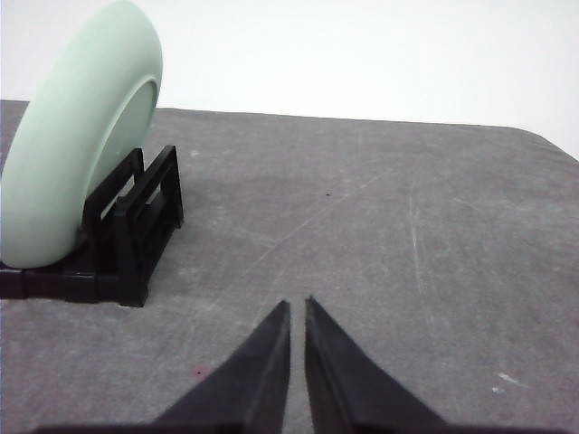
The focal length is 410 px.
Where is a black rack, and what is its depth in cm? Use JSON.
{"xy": [111, 266], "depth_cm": 29.9}
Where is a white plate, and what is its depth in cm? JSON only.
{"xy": [89, 113], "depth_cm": 22.4}
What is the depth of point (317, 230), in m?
0.40
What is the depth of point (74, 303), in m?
0.30
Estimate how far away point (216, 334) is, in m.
0.28
